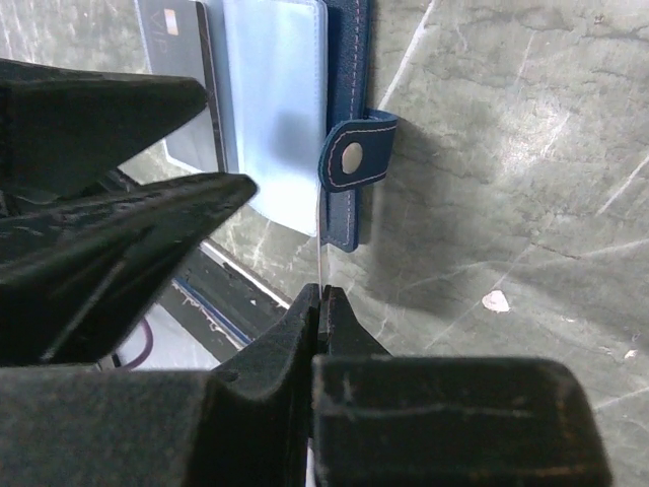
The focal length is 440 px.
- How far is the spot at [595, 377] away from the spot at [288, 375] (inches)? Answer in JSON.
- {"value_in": 4.7}
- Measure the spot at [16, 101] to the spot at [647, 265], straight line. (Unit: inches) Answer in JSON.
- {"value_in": 7.3}
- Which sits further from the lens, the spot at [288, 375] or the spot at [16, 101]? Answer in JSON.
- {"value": "spot at [16, 101]"}
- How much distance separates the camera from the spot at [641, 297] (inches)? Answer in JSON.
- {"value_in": 4.8}
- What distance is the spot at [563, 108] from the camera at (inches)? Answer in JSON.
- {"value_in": 4.6}
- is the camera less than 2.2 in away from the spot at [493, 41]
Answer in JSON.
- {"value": false}
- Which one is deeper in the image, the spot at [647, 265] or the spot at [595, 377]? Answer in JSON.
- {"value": "spot at [595, 377]"}
